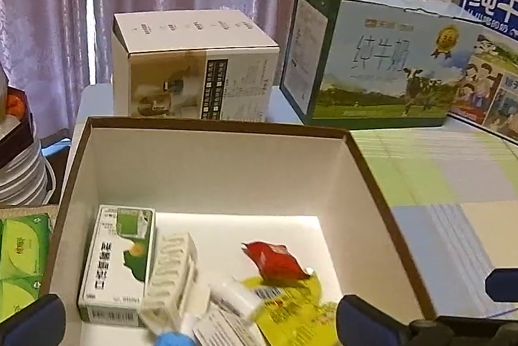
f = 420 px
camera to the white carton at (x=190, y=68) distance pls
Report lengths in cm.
Estimated at 44.1 cm.
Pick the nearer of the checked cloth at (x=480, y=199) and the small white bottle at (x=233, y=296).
That's the small white bottle.
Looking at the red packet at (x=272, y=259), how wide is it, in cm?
Around 3.3 cm, I'd say.
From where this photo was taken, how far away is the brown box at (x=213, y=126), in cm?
Approximately 35.9 cm.
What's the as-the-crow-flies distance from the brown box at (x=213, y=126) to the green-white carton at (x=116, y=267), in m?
Best guess: 0.143 m.
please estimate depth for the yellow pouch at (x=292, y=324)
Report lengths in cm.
It's roughly 32.1 cm from the lens.
